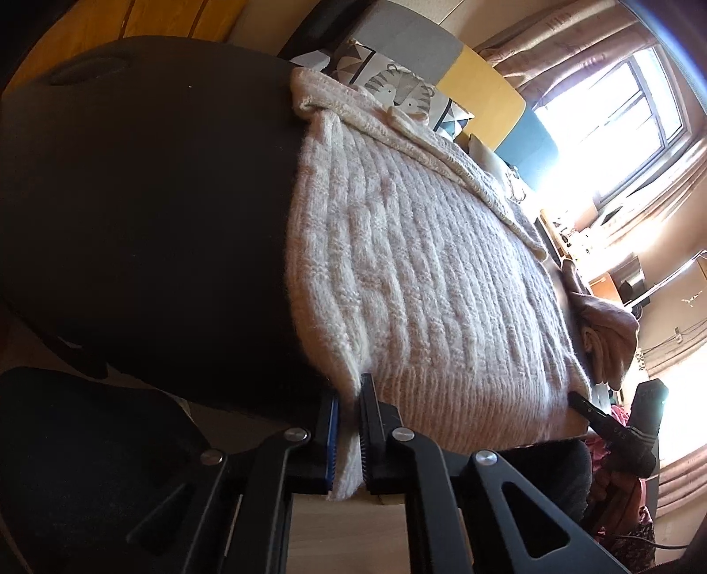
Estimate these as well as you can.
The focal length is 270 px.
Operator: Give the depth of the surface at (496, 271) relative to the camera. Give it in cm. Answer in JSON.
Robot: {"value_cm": 26.4}
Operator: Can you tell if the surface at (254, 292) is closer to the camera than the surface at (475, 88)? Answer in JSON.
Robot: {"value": true}
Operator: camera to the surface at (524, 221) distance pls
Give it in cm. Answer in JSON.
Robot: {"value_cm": 43.7}
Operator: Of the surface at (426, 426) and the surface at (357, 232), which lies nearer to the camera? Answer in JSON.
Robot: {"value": "surface at (426, 426)"}
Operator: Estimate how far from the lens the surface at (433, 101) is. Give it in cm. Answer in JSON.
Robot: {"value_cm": 72.6}
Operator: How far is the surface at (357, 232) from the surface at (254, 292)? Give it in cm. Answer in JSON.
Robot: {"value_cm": 7.9}
